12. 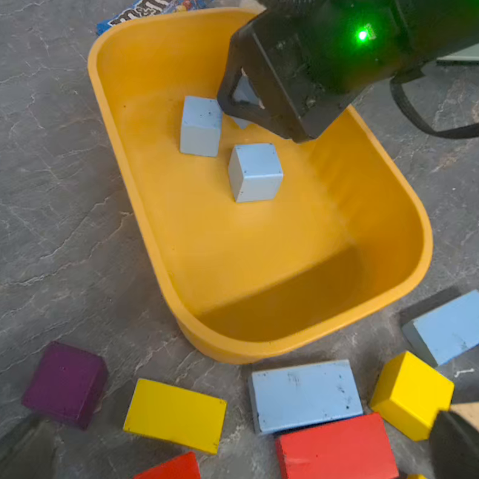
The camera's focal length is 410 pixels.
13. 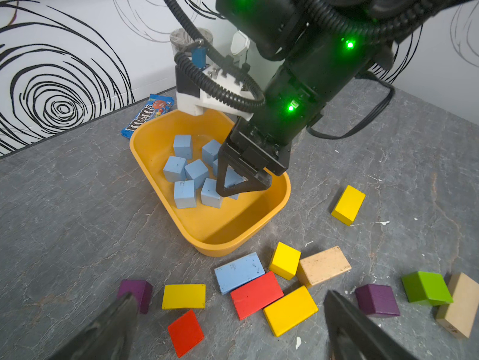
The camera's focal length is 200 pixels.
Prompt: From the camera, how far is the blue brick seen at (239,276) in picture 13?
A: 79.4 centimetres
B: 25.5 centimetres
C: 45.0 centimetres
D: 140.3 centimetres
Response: B

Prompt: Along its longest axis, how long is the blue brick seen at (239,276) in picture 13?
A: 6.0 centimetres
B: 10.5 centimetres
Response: A

